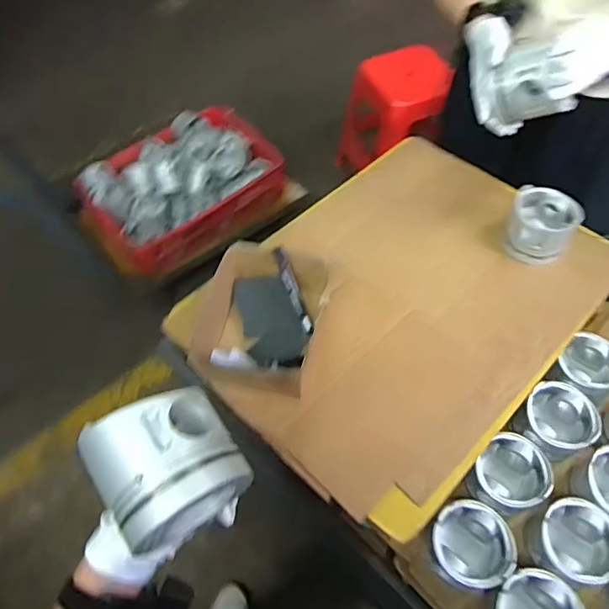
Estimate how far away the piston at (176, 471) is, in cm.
40.6
